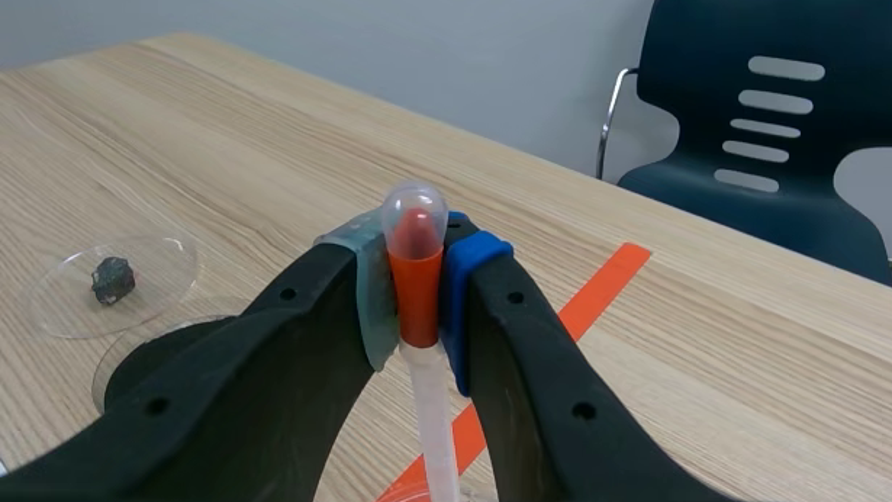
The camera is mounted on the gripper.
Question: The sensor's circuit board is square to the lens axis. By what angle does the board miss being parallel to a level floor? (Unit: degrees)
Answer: Roughly 52 degrees

